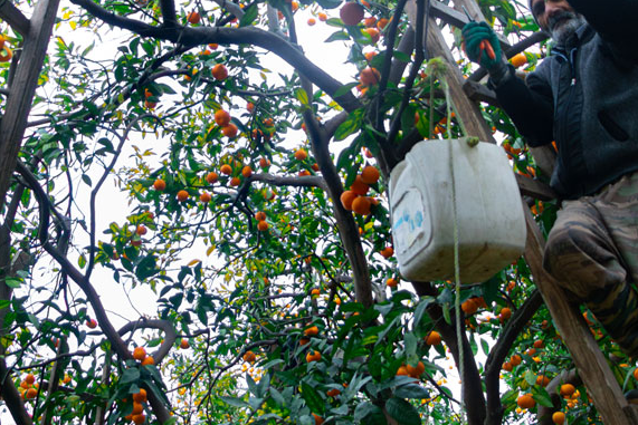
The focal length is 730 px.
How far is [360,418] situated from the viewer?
2.08m

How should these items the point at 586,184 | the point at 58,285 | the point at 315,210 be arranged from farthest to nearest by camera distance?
the point at 315,210 > the point at 58,285 > the point at 586,184

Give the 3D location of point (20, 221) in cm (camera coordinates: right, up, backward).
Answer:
(-159, -5, -377)

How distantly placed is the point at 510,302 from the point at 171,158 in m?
1.92

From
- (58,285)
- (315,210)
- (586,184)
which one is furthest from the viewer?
(315,210)

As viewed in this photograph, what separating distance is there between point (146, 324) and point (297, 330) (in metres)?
0.81

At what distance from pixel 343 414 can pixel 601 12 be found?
1.30m

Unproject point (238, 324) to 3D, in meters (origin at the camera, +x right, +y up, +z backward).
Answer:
(-0.46, -0.64, -4.19)

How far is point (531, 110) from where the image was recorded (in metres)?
2.18

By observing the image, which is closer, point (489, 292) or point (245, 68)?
point (489, 292)

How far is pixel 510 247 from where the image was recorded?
1.51 metres

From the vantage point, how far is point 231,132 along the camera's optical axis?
11.4ft

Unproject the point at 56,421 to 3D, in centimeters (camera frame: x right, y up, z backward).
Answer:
(-132, -105, -362)

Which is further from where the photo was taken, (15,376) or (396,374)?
(15,376)

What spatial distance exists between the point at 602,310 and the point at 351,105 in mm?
880

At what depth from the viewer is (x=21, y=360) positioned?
3193 millimetres

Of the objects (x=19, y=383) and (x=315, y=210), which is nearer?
(x=19, y=383)

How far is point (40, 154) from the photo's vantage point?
3.16m

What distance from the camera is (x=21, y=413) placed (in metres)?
2.42

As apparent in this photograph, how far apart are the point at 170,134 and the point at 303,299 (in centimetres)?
119

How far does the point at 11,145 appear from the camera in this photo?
6.68ft

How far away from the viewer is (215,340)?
404cm

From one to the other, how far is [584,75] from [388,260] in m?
1.88
